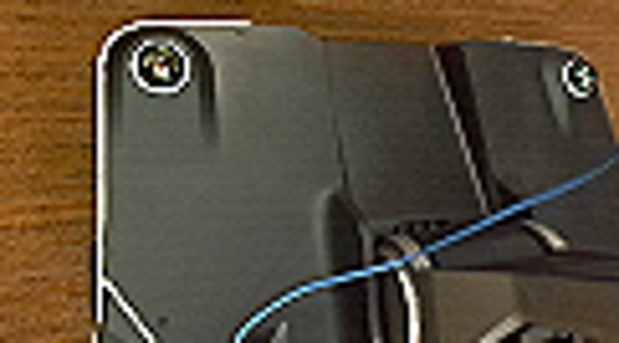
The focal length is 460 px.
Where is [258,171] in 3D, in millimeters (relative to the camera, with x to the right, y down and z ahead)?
(-49, 0, 457)

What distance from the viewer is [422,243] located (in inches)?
16.72

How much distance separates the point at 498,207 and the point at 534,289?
0.878ft

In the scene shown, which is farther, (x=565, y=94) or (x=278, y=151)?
(x=565, y=94)

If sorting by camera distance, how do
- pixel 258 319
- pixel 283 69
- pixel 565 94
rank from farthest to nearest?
pixel 565 94
pixel 283 69
pixel 258 319

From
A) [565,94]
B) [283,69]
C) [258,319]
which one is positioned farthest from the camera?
[565,94]

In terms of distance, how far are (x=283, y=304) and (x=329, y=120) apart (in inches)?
7.50

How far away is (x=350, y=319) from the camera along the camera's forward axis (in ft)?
1.387

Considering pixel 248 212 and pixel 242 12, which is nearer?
pixel 248 212

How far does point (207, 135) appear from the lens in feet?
1.492

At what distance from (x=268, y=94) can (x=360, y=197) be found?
0.148 m

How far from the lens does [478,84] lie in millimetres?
567

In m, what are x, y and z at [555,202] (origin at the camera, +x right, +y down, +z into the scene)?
(0.303, 0.038, 0.553)

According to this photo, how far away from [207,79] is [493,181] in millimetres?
344

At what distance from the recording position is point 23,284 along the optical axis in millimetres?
561

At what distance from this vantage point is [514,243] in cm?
41.4

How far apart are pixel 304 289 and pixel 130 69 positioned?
0.259 metres

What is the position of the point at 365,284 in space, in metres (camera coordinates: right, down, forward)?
(0.050, 0.098, 0.409)

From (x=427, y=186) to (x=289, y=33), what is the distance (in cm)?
23.7

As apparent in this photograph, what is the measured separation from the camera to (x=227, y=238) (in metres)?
0.433

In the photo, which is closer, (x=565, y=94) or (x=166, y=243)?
(x=166, y=243)

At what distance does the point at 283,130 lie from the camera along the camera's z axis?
1.559 feet

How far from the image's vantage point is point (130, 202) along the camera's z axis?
0.424 meters
